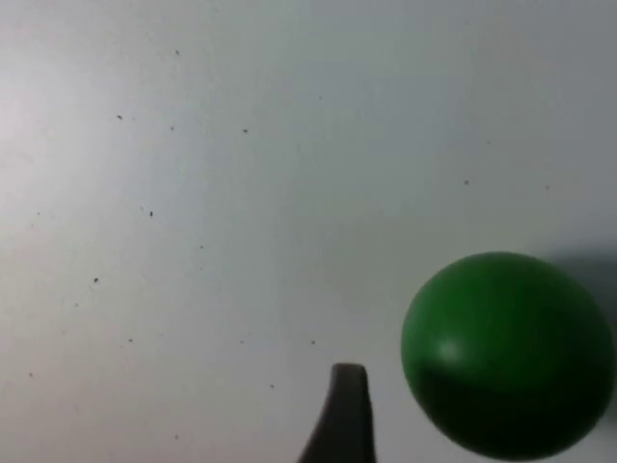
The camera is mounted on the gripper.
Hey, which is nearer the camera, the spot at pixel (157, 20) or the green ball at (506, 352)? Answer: the green ball at (506, 352)
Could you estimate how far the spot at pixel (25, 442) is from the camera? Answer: 8.5 in
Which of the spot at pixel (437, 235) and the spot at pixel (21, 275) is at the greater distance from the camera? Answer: the spot at pixel (21, 275)
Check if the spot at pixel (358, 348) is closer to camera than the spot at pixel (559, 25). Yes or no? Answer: no
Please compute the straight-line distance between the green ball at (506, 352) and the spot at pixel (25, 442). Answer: 7.2 in
